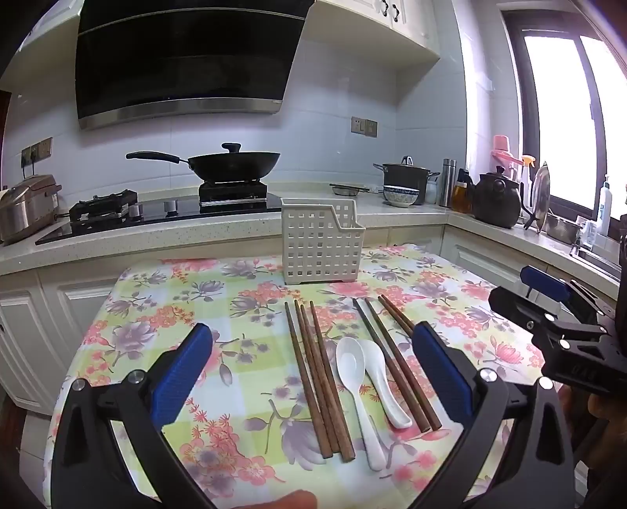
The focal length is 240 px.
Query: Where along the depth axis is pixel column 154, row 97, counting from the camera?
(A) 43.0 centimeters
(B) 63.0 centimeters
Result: B
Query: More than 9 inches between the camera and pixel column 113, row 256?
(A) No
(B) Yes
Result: B
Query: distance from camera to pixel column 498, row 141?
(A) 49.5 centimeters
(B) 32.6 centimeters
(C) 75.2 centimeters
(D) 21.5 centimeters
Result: C
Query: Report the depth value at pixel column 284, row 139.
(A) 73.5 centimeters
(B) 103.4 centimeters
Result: B
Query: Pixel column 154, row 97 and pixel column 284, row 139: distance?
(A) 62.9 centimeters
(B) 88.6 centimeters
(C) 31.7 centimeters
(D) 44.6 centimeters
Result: A
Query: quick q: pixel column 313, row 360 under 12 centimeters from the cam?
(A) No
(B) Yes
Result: A
